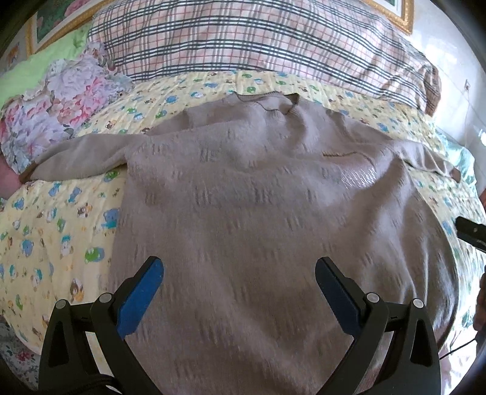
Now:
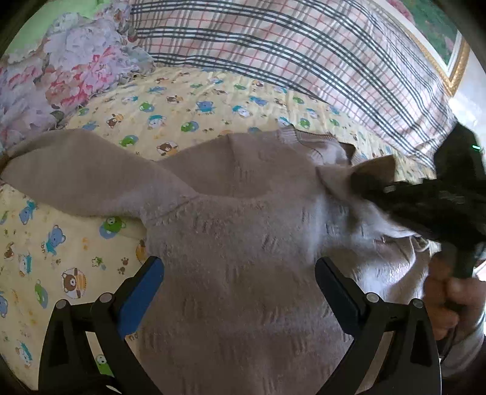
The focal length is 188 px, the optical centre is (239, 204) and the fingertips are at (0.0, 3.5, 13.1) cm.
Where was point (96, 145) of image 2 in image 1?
[100, 138]
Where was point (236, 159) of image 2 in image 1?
[189, 121]
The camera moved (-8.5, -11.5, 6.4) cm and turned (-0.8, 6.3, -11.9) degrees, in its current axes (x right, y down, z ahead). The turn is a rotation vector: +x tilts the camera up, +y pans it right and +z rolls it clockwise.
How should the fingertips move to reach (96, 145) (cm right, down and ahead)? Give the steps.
In image 1: (100, 138)
Lens distortion: too large to triangulate
Estimated depth ≈ 18.3 cm
Right of the camera ≈ -18.7 cm
Down from the camera ≈ -7.6 cm
Offset = (right, down, depth) - fingertips = (-18.7, -7.6, 18.3) - (0.0, 3.5, 13.1) = (-18.7, -11.1, 5.2) cm
Between the fingers? no
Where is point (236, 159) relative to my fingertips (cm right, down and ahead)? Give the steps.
In image 1: (189, 121)
Lens distortion: too large to triangulate
Estimated depth ≈ 22.9 cm
Right of the camera = (x - centre x) · depth / focal length = (236 - 239) · 22.9 / 188 = -0.4 cm
Down from the camera = (y - centre y) · depth / focal length = (159 - 204) · 22.9 / 188 = -5.5 cm
Offset = (right, down, depth) - fingertips = (-0.4, -5.5, 22.9) - (0.0, 3.5, 13.1) = (-0.4, -9.0, 9.8) cm
Between the fingers? no
